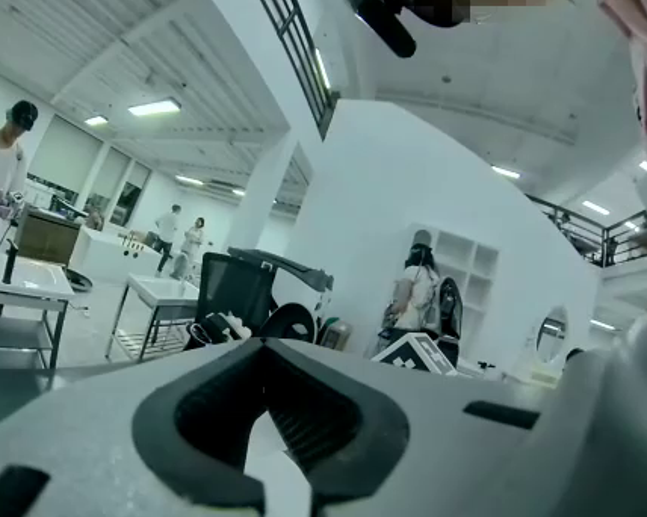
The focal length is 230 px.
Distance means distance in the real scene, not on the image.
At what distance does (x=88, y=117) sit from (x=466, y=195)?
663.0 cm

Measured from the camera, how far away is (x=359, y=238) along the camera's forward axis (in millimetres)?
2680

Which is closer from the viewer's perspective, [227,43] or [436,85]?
[227,43]

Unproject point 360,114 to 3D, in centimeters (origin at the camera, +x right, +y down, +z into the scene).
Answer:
(64.1, -208.7, 302.8)

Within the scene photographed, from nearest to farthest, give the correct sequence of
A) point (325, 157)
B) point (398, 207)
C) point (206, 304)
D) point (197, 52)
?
point (206, 304), point (197, 52), point (398, 207), point (325, 157)

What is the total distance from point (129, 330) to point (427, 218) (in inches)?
134.99

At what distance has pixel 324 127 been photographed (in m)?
3.21

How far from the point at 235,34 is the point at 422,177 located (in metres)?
2.45

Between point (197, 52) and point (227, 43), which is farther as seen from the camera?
point (197, 52)

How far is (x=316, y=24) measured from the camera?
231.6cm

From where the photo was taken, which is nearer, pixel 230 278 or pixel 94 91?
pixel 230 278

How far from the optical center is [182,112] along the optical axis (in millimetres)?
2509

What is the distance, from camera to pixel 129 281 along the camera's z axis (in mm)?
1332

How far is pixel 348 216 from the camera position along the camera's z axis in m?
2.76

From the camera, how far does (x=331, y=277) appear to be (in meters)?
2.35

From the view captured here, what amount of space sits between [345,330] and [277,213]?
3697 mm

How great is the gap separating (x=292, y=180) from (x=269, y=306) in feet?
11.41

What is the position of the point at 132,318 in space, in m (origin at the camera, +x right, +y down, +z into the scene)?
(-2.126, 0.778, 2.002)

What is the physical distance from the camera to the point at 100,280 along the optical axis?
2387mm

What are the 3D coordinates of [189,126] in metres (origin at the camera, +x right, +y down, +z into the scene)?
(-2.134, -2.208, 2.915)

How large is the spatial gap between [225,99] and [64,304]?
2644 millimetres

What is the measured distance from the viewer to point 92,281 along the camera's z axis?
219.5cm

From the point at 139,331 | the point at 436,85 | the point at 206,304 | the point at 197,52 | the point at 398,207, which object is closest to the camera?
the point at 206,304
